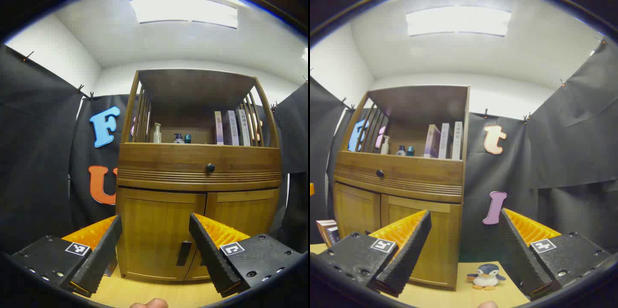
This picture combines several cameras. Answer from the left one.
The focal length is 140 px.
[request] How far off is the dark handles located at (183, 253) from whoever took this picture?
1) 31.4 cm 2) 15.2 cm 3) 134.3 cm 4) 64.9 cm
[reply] 1
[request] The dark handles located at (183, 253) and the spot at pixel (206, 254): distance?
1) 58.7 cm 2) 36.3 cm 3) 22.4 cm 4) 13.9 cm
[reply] 2
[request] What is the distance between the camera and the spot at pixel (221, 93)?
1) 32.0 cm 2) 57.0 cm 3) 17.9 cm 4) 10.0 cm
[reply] 2
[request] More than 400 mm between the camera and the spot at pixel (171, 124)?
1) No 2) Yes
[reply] 2
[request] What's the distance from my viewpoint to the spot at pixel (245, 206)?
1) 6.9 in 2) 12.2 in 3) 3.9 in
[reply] 2
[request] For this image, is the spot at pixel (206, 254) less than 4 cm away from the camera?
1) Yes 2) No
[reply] 2
